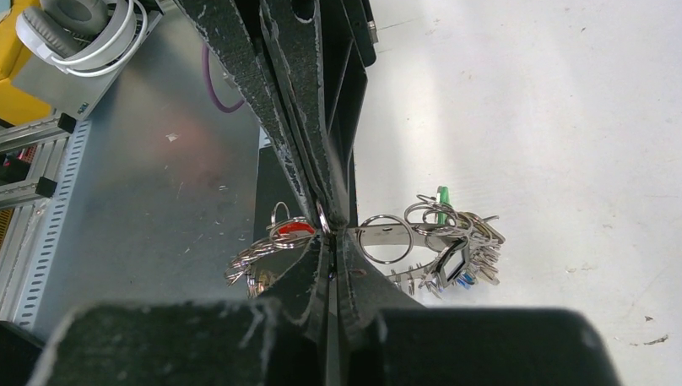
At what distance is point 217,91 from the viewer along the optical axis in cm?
54.5

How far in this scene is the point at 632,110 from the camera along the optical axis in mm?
353

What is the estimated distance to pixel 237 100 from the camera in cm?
52.6

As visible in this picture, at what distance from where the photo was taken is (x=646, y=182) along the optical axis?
0.324 metres

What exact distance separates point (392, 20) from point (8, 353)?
0.659 m

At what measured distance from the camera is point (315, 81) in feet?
0.409

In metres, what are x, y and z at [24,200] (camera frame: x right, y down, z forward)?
(-0.507, 0.012, 0.574)

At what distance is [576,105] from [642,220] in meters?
0.129

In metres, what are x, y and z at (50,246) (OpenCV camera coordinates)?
(-0.432, 0.079, 0.532)

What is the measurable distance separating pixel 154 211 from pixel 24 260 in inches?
9.29

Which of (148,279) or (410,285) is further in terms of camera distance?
(148,279)

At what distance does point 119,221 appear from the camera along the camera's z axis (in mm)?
506

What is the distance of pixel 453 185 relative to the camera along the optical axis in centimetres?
37.7

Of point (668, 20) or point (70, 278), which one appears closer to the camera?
point (668, 20)

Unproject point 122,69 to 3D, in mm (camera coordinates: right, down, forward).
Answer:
(-389, -220, 640)

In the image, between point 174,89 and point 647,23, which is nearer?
point 647,23

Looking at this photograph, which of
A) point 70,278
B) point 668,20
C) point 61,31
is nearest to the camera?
point 668,20

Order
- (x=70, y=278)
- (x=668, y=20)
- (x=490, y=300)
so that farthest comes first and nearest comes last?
1. (x=70, y=278)
2. (x=668, y=20)
3. (x=490, y=300)

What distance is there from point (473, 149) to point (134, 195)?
459mm

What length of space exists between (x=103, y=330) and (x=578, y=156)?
1.340 ft

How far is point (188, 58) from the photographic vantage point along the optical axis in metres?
0.597

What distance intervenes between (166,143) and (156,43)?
0.227 metres

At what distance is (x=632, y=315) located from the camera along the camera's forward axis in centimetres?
28.8
